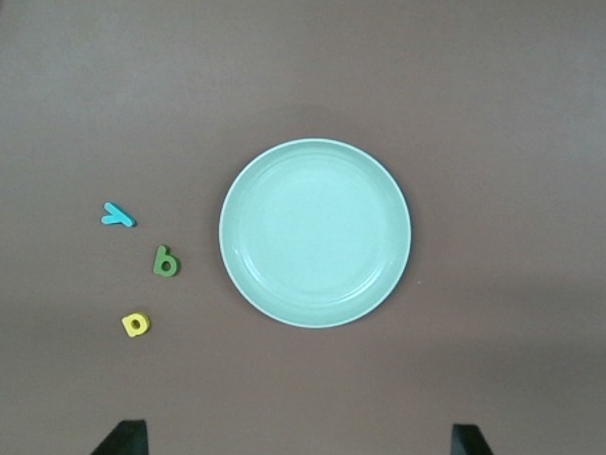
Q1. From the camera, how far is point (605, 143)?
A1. About 52.5 centimetres

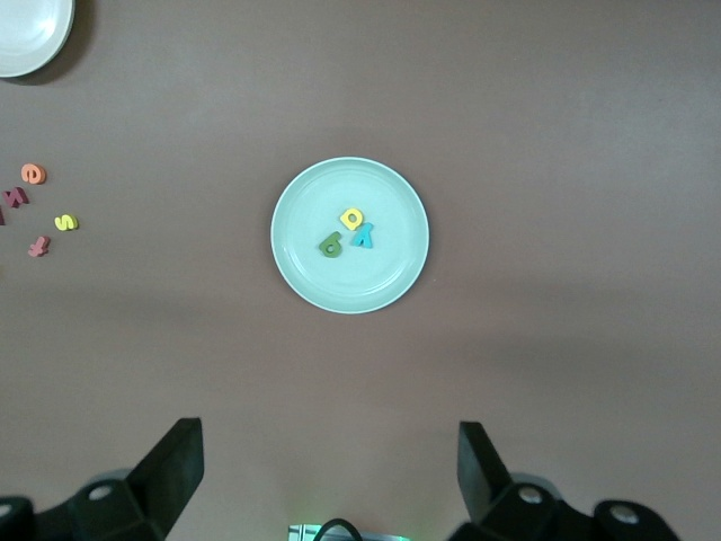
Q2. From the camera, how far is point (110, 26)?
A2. About 52.5 centimetres

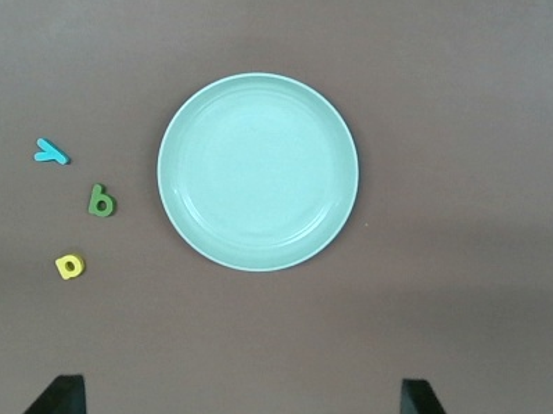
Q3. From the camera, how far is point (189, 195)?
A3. About 55.3 centimetres

